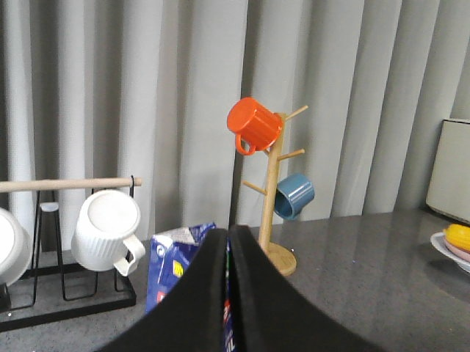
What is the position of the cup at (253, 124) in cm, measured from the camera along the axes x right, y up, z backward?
(2.9, 5.7, -57.0)

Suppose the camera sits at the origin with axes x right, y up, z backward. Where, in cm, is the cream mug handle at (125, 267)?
(-15.3, -15.0, -50.5)

